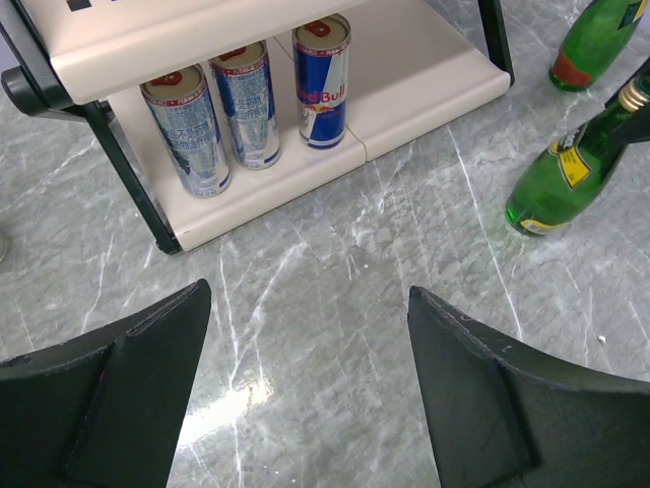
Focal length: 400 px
Moving straight along its axis, the tool tip reaches the level of the blue can at (321, 43) after 26.9 centimetres.
For alignment with the bottle at (570, 173), the direction of travel is right.
Along the tool axis, the bottle at (570, 173) sits beyond the tool tip by 19.5 centimetres.
